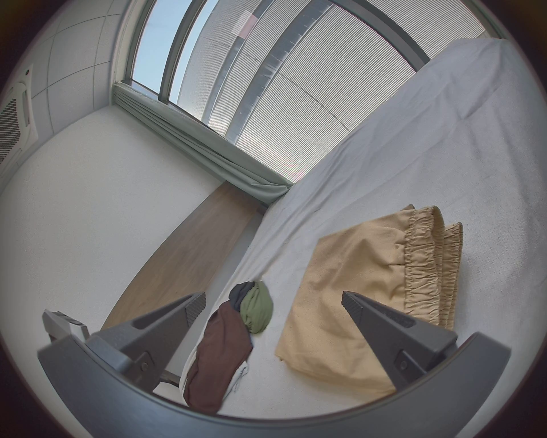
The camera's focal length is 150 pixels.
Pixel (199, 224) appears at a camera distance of 97.8 cm.
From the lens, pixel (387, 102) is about 50.5 cm away.
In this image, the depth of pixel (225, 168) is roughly 114.6 cm.
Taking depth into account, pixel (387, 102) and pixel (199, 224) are 135.9 cm apart.
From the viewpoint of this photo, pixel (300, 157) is 105.9 cm away.
